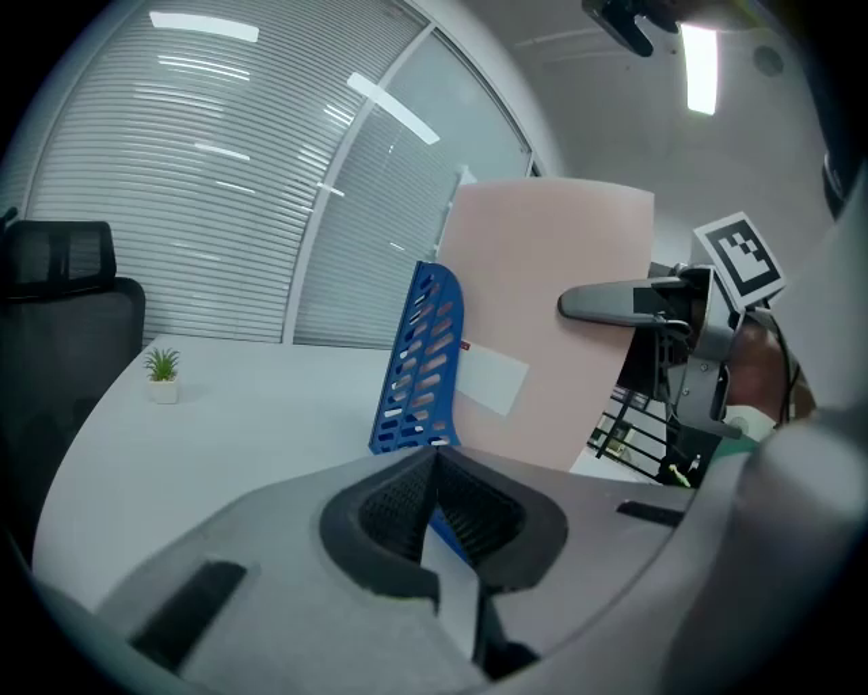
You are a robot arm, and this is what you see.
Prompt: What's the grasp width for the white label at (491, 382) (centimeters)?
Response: To fit around the white label at (491, 382), the fingers should spread 6.7cm.

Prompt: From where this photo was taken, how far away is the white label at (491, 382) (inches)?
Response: Relative to the camera, the white label at (491, 382) sits at a depth of 7.8in.

